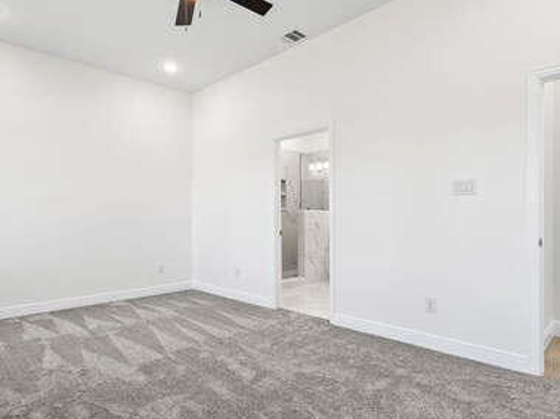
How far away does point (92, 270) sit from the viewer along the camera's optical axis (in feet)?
15.8

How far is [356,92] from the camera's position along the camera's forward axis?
3701mm

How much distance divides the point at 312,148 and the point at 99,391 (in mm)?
5951

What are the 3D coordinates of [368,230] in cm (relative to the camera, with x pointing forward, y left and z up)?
(358, -85, -21)

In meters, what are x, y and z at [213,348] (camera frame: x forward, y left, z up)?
(3.17, 0.56, -1.19)

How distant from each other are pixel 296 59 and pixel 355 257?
2.31m

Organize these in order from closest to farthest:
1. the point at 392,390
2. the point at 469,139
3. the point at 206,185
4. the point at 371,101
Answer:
1. the point at 392,390
2. the point at 469,139
3. the point at 371,101
4. the point at 206,185

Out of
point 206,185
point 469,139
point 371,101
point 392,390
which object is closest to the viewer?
point 392,390

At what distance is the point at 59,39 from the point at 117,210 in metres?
2.07

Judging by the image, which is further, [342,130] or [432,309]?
[342,130]

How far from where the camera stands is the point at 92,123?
15.9 ft

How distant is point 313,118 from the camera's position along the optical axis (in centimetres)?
412

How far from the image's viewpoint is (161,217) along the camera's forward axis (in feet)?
18.0

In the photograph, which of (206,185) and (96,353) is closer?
(96,353)

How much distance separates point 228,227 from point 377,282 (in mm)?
2393

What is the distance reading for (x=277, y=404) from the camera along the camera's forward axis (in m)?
2.21

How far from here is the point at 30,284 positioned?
14.2ft

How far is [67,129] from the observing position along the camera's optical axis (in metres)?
4.65

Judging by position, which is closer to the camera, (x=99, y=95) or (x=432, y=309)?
(x=432, y=309)

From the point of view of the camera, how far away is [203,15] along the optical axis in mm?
3601

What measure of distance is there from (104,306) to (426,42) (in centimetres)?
454

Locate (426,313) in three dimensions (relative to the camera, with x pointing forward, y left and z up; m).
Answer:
(3.16, -1.24, -0.89)

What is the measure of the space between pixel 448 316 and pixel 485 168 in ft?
3.94
